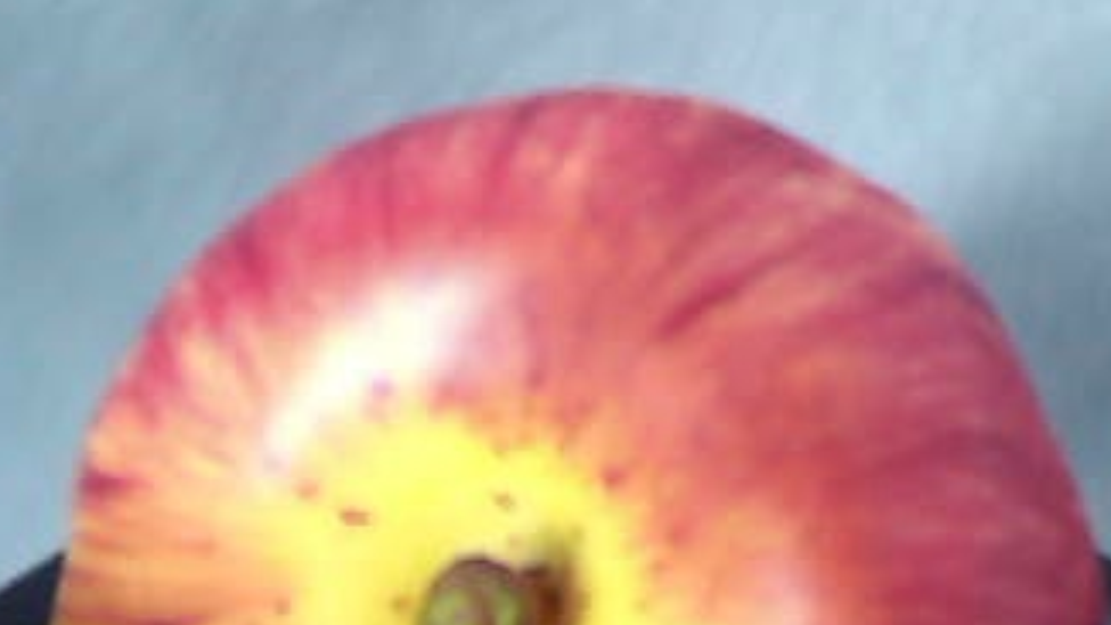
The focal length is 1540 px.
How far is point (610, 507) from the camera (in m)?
0.09
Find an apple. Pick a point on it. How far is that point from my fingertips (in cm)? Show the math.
Where the fingertips would meet: at (590, 552), depth ~ 13.4 cm
Apple: at (582, 558), depth ~ 8.7 cm
Forward = object depth - fingertip depth = 8.7 - 13.4 = -4.7 cm
Right of the fingertips ~ 0.0 cm
Down from the fingertips ~ -0.9 cm
Straight-line distance = sqrt(forward**2 + right**2 + down**2) = sqrt((-4.7)**2 + 0.0**2 + (-0.9)**2) = 4.8 cm
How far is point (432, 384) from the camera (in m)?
0.09
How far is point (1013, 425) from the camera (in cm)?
9.4
